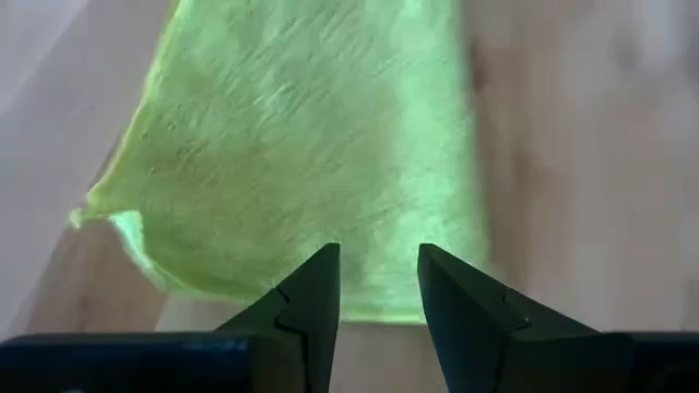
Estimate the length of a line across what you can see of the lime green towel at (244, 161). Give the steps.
Real span ≈ 16.1 cm
Endpoints: (111, 161), (474, 161)
Span in the image = 474 - 111 = 363 px
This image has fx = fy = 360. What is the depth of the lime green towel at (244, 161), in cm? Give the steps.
Distance from the camera = focal length × real span / span in the image = 360 × 16.1 / 363 = 16.0 cm
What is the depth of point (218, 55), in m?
0.165
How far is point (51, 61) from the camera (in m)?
0.153
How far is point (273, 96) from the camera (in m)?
0.162
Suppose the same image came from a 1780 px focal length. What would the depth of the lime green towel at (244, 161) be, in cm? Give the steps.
Distance from the camera = focal length × real span / span in the image = 1780 × 16.1 / 363 = 78.9 cm
